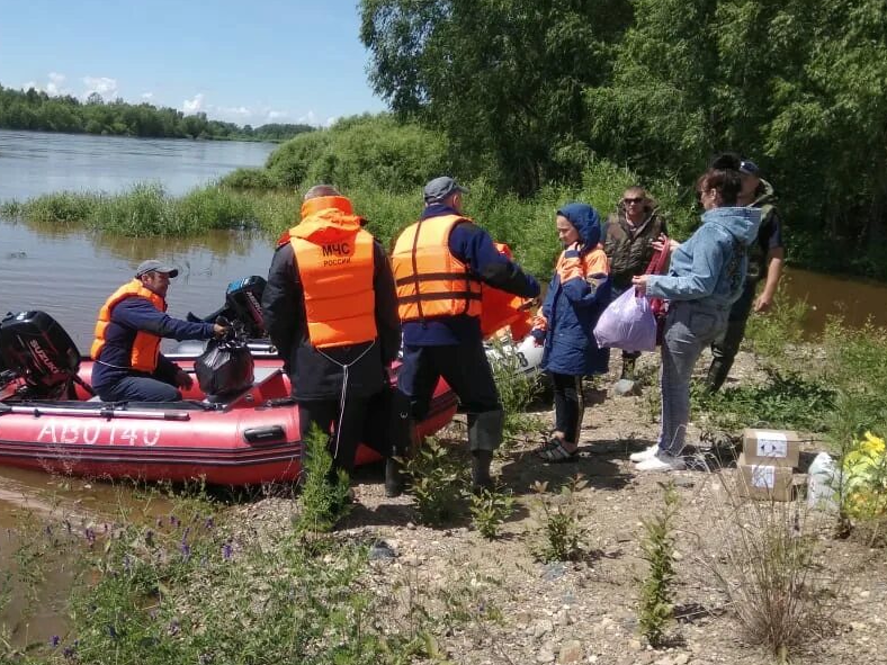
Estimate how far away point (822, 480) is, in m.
3.752
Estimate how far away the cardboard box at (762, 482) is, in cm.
394.3
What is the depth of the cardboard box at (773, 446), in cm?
403.5
